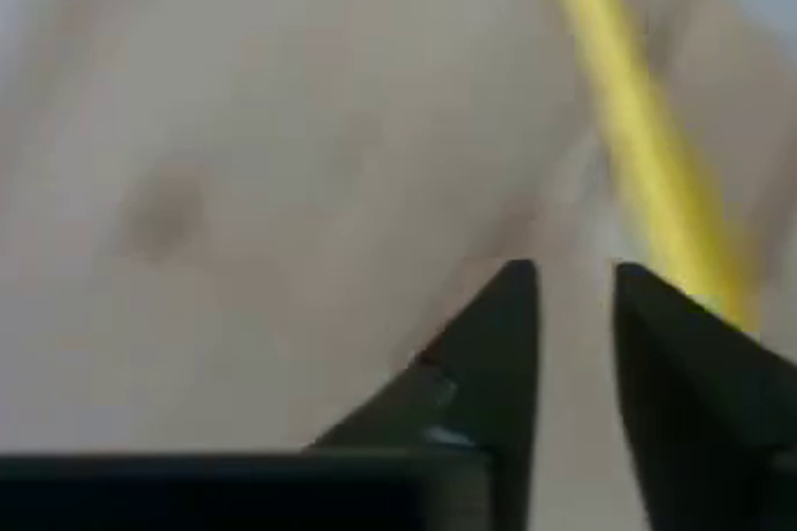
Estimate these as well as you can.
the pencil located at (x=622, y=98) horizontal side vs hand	Right
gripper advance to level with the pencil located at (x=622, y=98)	7 centimetres
